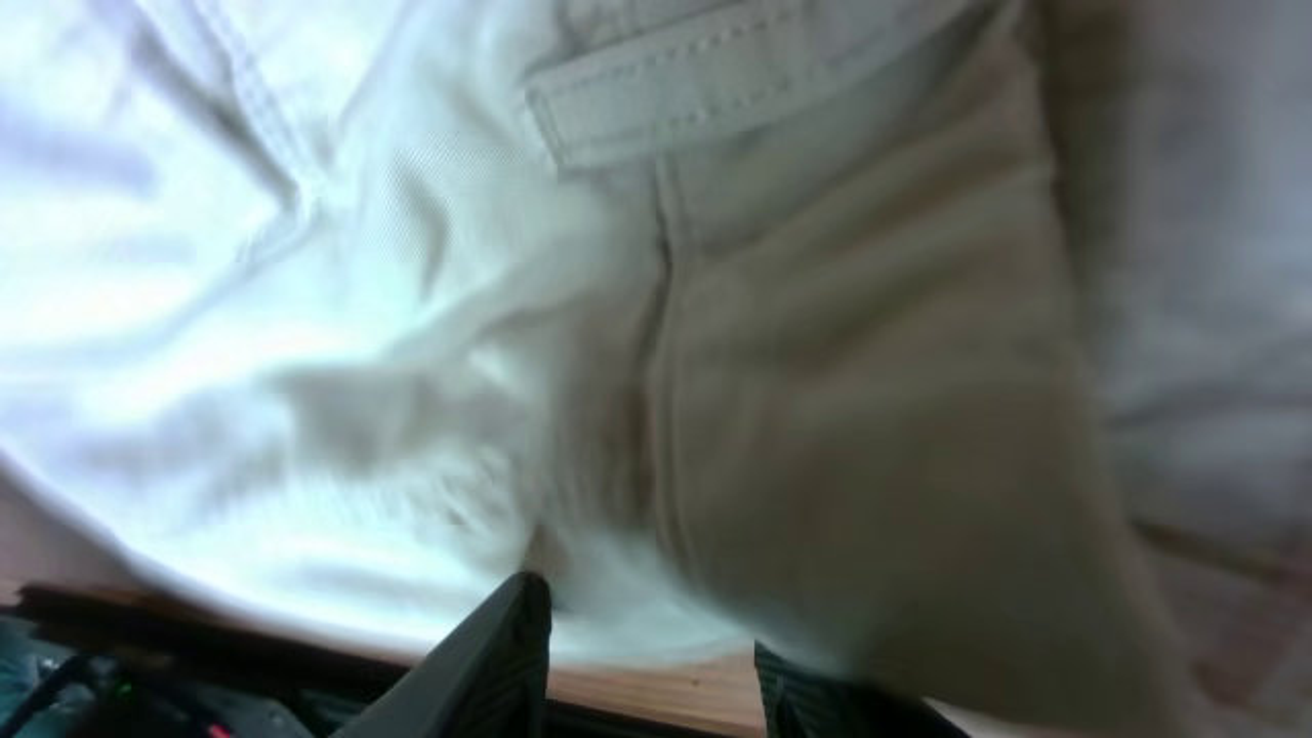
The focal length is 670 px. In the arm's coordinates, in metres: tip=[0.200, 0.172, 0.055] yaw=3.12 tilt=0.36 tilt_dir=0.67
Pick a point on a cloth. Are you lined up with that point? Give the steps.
Cloth: at (558, 288)
Going straight down, the gripper lands at: (720, 400)
Error right in the image ~ -0.040 m
Error up in the image ~ 0.010 m
Image right, in the arm's axes = (cos(yaw), sin(yaw)) = (cos(3.12), sin(3.12)) = (-1.000, 0.022)
Image up, in the arm's axes = (-sin(yaw), cos(yaw)) = (-0.022, -1.000)
Move = error right * image right + error up * image up = -0.040 * (-1.000, 0.022) + 0.010 * (-0.022, -1.000) = (0.040, -0.011) m
Target = tip + move = (0.200, 0.172) + (0.040, -0.011) = (0.240, 0.161) m
Length of the move = sqrt(0.040**2 + (-0.011)**2) = 0.041 m
Lined up (within 0.02 m)? 0.041 >= 0.02, so no
